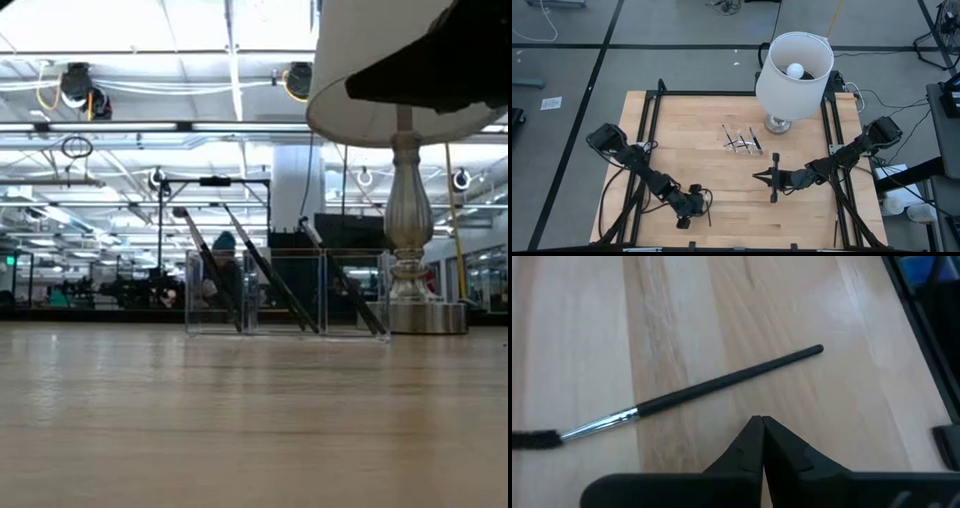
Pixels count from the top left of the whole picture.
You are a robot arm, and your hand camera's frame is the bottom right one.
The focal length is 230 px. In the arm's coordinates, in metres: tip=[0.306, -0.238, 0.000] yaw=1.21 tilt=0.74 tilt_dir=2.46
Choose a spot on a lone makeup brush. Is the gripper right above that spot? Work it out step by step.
Lone makeup brush: at (687, 392)
Where the gripper would land: (756, 425)
Gap right in the image ≈ -0.034 m
Gap up in the image ≈ 0.014 m
Image right, in the arm's axes = (cos(yaw), sin(yaw)) = (cos(1.21), sin(1.21)) = (0.353, 0.936)
Image up, in the arm's axes = (-sin(yaw), cos(yaw)) = (-0.936, 0.353)
Move = gap right * image right + gap up * image up = -0.034 * (0.353, 0.936) + 0.014 * (-0.936, 0.353) = (-0.025, -0.027) m
Target = tip + move = (0.306, -0.238) + (-0.025, -0.027) = (0.281, -0.265) m
Distance to move = sqrt((-0.025)^2 + (-0.027)^2) = 0.037 m
Lined up (within 0.02 m)? 0.037 >= 0.02, so no
